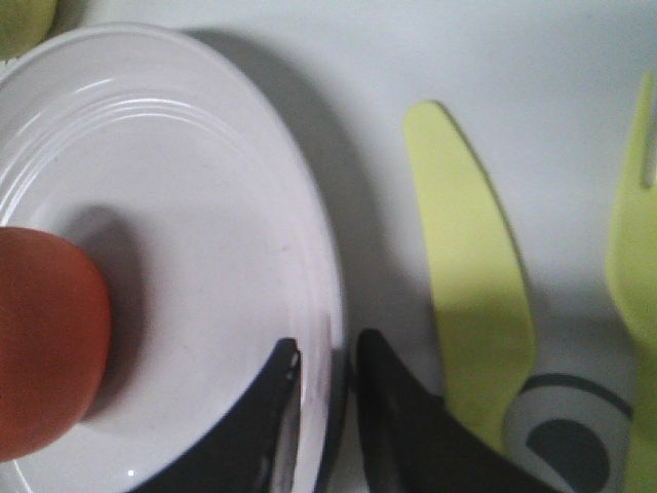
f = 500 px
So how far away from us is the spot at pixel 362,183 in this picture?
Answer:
Approximately 14.3cm
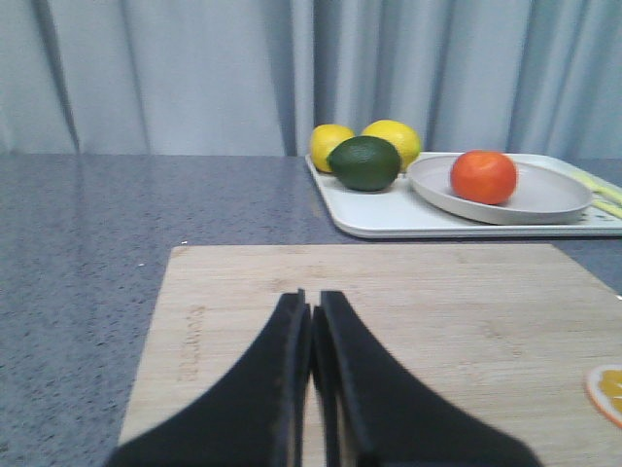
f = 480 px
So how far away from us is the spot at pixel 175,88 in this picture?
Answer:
Approximately 64.6cm
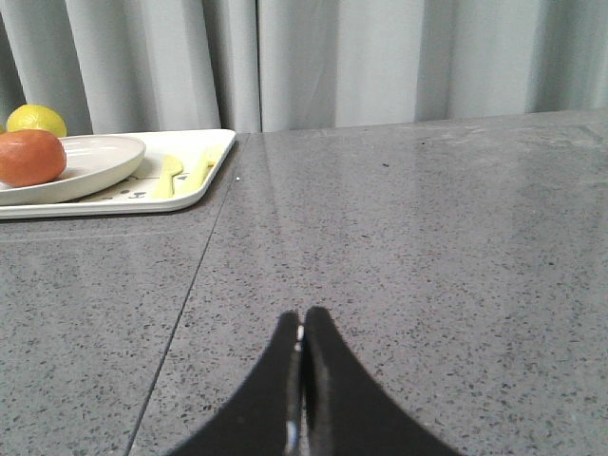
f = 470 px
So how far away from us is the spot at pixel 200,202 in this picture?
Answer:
Approximately 45.6cm
